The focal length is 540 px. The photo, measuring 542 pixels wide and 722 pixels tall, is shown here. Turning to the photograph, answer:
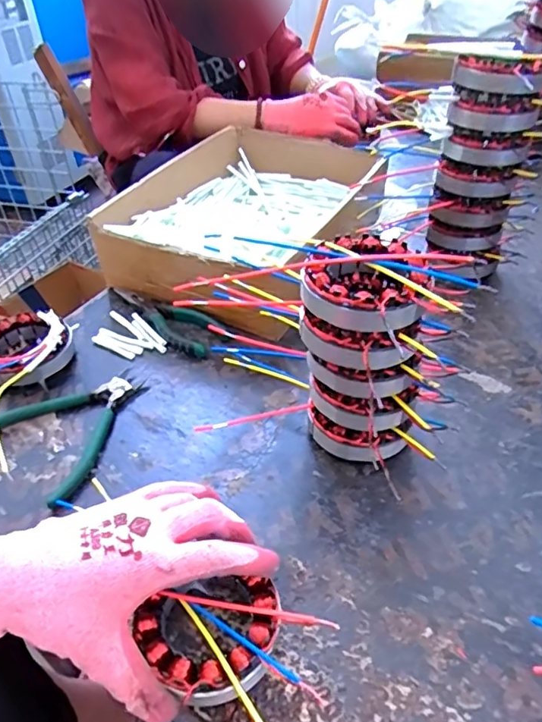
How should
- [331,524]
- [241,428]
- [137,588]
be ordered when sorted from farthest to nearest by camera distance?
[241,428] → [331,524] → [137,588]

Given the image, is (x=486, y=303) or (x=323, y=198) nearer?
(x=486, y=303)

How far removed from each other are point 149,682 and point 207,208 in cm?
54.4

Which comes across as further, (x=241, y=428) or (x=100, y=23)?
(x=100, y=23)

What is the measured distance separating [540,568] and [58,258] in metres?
1.201

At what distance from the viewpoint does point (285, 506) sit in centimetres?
41.0

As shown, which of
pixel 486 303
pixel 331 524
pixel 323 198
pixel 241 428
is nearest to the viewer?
pixel 331 524

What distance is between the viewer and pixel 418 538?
15.17 inches

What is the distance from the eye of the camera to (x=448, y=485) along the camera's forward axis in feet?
1.372

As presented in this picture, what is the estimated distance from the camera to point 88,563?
283 mm

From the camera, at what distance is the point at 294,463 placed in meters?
0.441

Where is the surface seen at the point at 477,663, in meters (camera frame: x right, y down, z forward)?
(0.124, 0.182, 0.322)

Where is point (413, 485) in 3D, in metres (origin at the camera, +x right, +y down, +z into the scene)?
(0.111, 0.098, 0.420)

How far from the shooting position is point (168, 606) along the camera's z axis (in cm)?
33.7

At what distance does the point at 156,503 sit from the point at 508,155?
477 millimetres

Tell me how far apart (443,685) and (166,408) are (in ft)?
0.986

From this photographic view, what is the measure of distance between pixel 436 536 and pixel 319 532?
0.084 m

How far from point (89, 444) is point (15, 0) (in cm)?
163.0

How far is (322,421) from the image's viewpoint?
43.8cm

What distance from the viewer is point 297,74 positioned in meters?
1.046

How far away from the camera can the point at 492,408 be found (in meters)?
0.481

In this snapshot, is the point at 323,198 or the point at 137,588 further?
the point at 323,198

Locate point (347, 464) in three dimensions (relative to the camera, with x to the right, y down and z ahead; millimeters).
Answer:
(62, 84, 438)
